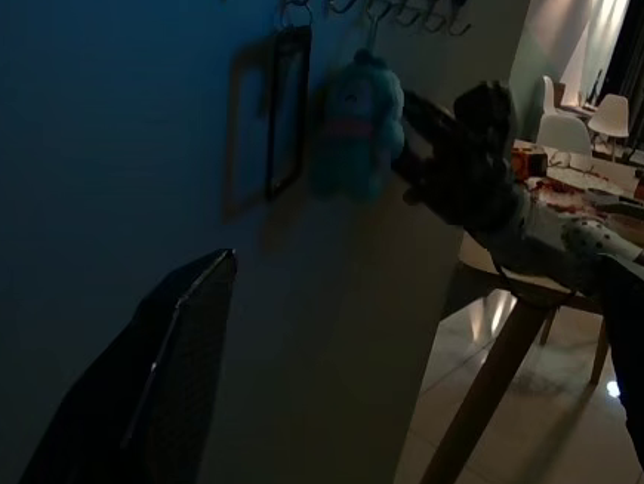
[request] For this image, determine the depth of the point at (502, 259).
a: 54.5 cm
b: 124.0 cm
c: 82.2 cm
[reply] a: 54.5 cm
[request] For this image, determine the depth of the point at (415, 111).
a: 84.9 cm
b: 46.6 cm
c: 25.6 cm
[reply] b: 46.6 cm
[request] For this image, determine the depth of the point at (179, 462).
a: 14.4 cm
b: 24.6 cm
c: 8.5 cm
d: 5.0 cm
[reply] c: 8.5 cm
[request] For this image, determine the depth of the point at (435, 151).
a: 47.8 cm
b: 28.4 cm
[reply] a: 47.8 cm
[request] For this image, determine the depth of the point at (311, 212).
a: 47.8 cm
b: 31.2 cm
[reply] a: 47.8 cm
